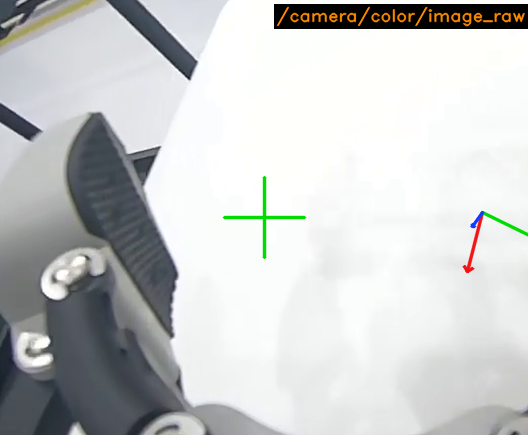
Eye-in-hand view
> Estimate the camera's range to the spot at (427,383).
about 6.7 in
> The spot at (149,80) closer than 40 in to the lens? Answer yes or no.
no
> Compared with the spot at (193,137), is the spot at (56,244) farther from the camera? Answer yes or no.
no
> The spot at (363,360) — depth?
about 7.4 in
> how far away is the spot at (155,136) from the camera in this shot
about 64.0 in
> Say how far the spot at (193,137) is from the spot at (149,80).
about 64.7 in
